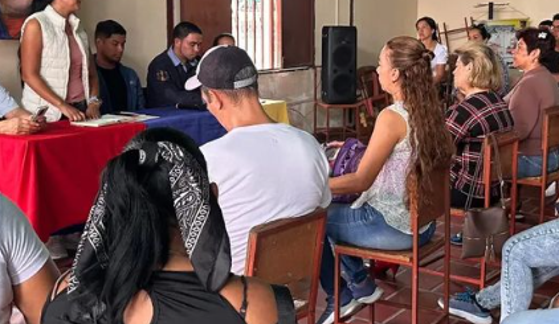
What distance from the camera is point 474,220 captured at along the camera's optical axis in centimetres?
276

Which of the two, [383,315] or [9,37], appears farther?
[9,37]

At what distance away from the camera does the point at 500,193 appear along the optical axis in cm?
336

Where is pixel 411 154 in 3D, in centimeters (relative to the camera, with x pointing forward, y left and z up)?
(266, -48, 3)

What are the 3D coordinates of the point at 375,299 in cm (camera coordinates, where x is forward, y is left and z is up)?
(304, -39, -56)

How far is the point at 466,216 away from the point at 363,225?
400mm

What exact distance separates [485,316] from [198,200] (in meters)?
2.12

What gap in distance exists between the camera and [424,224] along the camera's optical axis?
2.68 m

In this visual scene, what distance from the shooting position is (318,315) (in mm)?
3205

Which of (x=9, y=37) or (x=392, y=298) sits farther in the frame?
(x=9, y=37)

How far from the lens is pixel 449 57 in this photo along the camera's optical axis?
814 centimetres

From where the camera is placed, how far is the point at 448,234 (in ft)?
9.33

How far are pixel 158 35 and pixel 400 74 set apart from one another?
3571mm

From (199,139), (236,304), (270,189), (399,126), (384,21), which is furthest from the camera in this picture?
(384,21)

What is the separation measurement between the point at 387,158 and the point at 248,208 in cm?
77

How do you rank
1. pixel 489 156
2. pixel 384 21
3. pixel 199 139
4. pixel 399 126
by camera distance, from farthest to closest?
1. pixel 384 21
2. pixel 199 139
3. pixel 489 156
4. pixel 399 126

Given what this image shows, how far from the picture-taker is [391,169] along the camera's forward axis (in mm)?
2731

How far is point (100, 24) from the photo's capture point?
4987 mm

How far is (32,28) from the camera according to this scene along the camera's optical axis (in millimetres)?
4031

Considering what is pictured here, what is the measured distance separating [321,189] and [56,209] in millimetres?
1713

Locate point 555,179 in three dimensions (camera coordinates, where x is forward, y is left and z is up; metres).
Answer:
(3.98, -1.51, -0.09)

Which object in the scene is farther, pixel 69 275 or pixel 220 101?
pixel 220 101

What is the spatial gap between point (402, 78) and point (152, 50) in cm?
355
